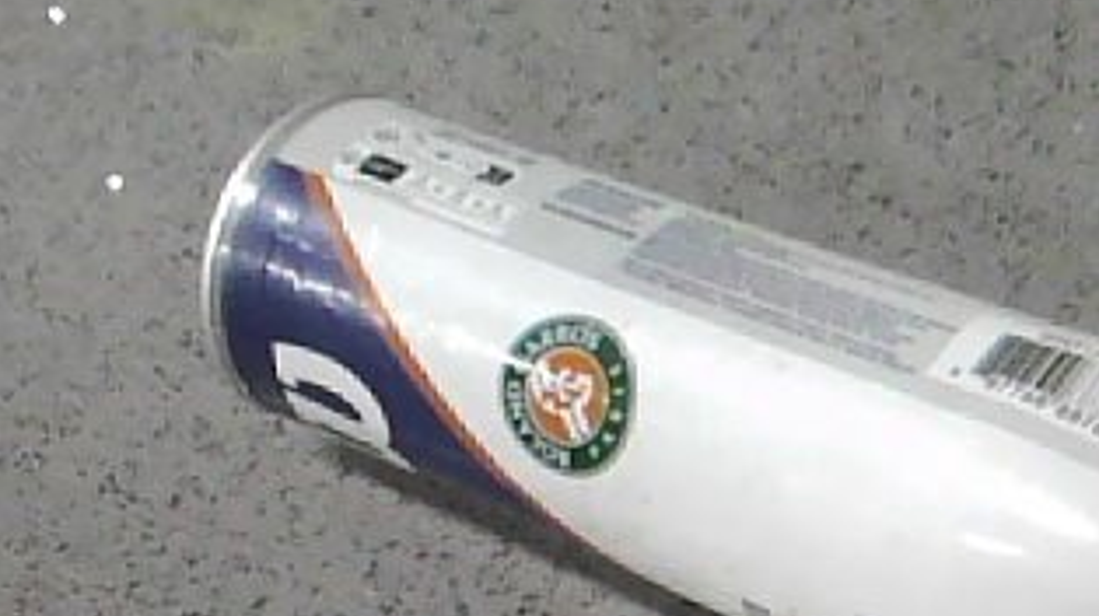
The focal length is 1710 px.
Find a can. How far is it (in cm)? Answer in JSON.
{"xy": [974, 505], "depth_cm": 26.9}
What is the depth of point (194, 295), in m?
0.43
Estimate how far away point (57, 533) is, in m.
0.39
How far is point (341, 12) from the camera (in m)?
0.50
